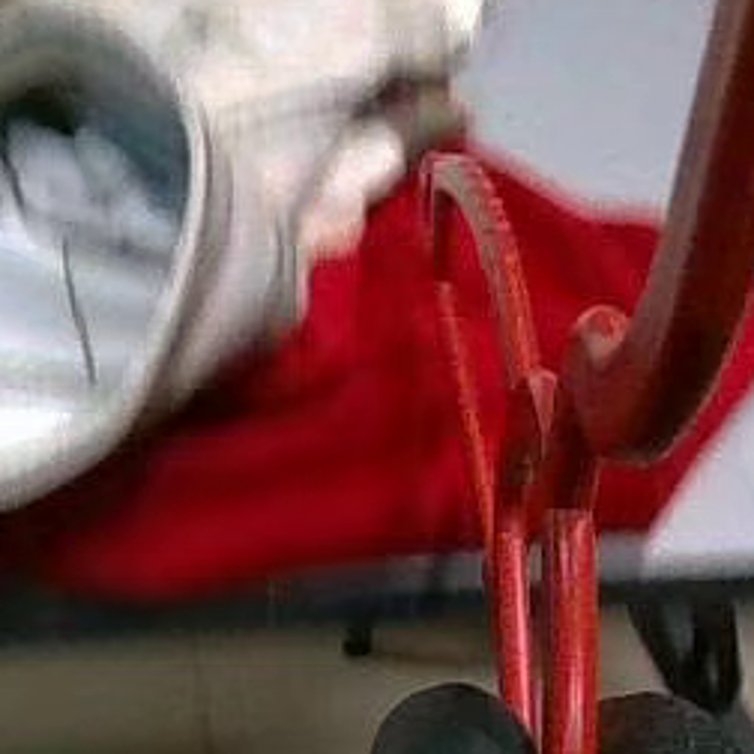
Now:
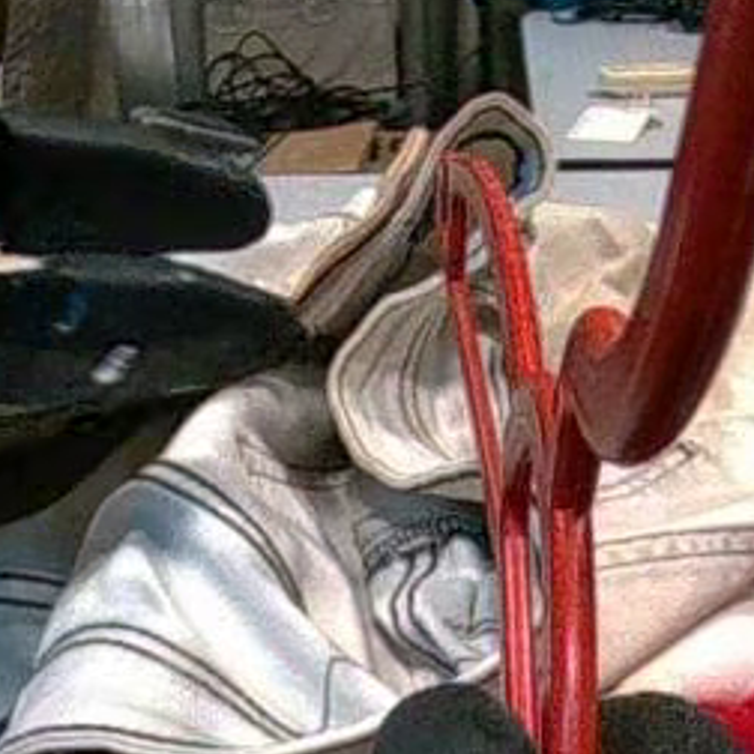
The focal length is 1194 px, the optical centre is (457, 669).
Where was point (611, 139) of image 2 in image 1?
out of view
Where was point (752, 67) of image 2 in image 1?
on the gripper
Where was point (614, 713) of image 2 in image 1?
on the gripper
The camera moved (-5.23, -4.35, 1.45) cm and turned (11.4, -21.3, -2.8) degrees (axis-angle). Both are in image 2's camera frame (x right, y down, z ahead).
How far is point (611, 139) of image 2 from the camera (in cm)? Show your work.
Match in image 1: out of view, so can't triangulate
Estimated depth ≈ 85.4 cm
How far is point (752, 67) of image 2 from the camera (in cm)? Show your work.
Match in image 1: it moves with the camera, so can't triangulate
Estimated depth ≈ 5.0 cm
